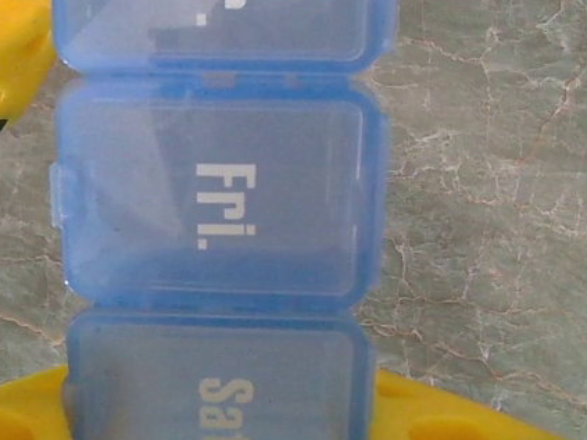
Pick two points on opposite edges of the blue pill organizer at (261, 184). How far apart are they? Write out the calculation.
Real span ~ 4.1 cm
Edge pixels: (52, 184), (385, 184)
Span in pixels = 385 - 52 = 333 px
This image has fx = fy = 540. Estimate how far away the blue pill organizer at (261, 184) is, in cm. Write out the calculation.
Depth = focal length * real span / span in pixels = 540 * 4.1 / 333 = 6.6 cm
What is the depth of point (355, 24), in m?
0.063
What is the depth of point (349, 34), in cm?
6.3
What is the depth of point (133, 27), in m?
0.065
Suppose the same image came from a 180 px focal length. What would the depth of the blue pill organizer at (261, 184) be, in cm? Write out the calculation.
Depth = focal length * real span / span in pixels = 180 * 4.1 / 333 = 2.2 cm
